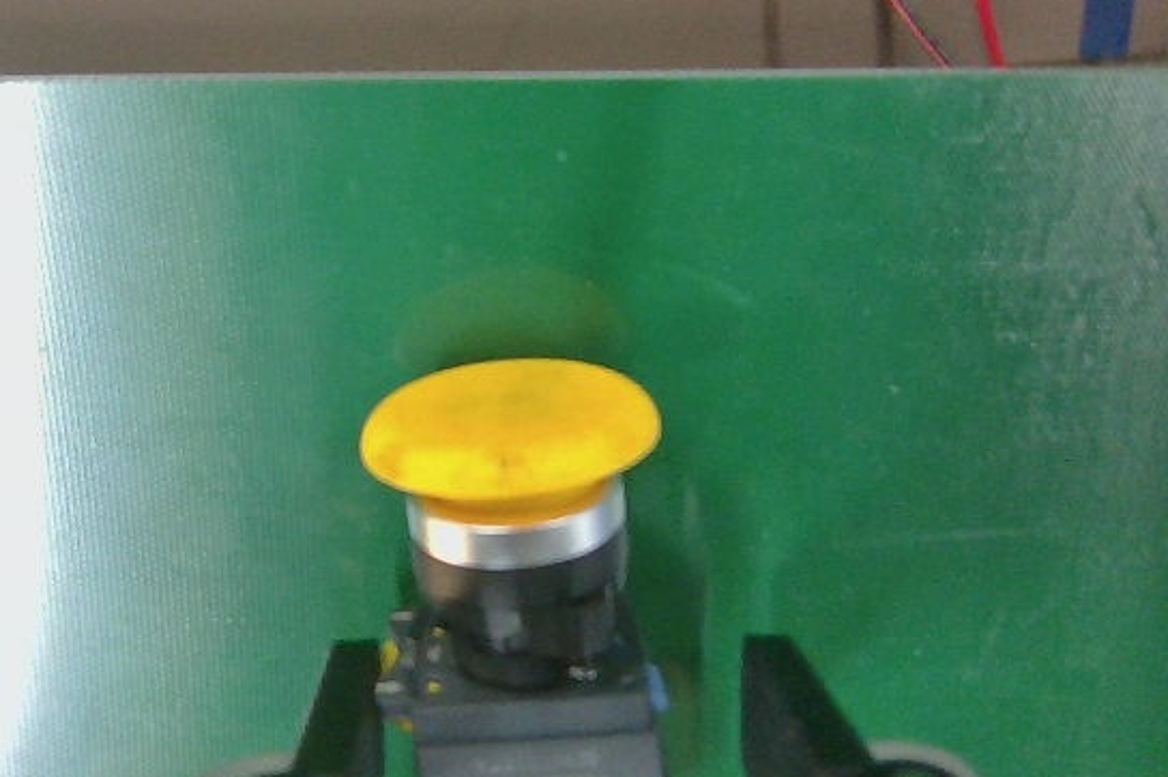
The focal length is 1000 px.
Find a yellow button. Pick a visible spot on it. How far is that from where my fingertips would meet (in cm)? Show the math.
Where the fingertips would meet: pixel (558, 687), depth ≈ 16.0 cm
Yellow button: pixel (497, 441), depth ≈ 12.6 cm
Ahead = object depth - fingertip depth = 12.6 - 16.0 = -3.4 cm
Right of the fingertips ≈ -1.0 cm
Down from the fingertips ≈ -4.3 cm
Straight-line distance = √(ahead² + right² + down²) = √((-3.4)² + (-1.0)² + (-4.3)²) = 5.6 cm
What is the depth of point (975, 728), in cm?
15.7
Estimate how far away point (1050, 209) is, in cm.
14.2
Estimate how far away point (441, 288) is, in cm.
14.6
